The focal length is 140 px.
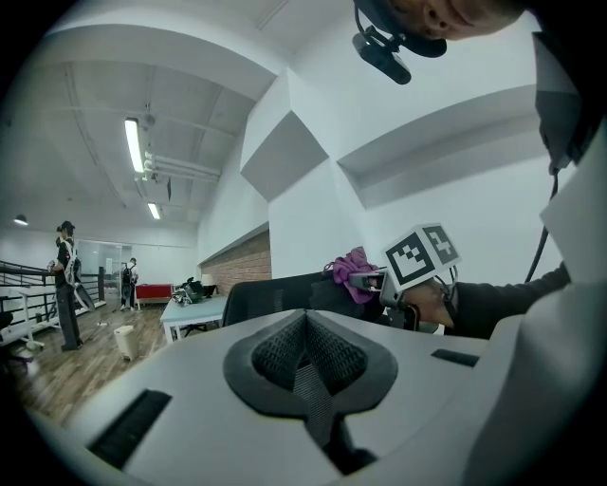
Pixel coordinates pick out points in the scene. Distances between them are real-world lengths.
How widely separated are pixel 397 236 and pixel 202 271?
4.673 meters

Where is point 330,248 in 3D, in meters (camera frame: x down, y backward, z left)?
(0.021, -0.430, -0.082)

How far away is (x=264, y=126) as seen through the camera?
19.43 inches

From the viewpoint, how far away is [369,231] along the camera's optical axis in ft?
1.706

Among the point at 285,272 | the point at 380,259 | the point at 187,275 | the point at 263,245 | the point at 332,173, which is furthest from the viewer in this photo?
the point at 187,275

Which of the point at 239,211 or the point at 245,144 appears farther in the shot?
the point at 239,211

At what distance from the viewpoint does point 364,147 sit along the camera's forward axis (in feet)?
1.279

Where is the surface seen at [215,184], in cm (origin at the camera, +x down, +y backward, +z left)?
(-105.6, -231.5, 163.8)

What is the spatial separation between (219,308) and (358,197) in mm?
1615

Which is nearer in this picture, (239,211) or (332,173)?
(332,173)

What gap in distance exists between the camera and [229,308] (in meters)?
0.173

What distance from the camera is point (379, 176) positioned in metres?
0.497

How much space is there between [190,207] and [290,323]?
15.104ft

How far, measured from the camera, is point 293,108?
368 millimetres

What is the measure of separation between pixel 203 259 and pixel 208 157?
213.9cm

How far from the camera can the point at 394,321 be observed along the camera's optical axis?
19.4 centimetres

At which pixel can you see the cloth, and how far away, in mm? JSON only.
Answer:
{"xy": [357, 260], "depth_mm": 296}

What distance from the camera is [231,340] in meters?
0.064
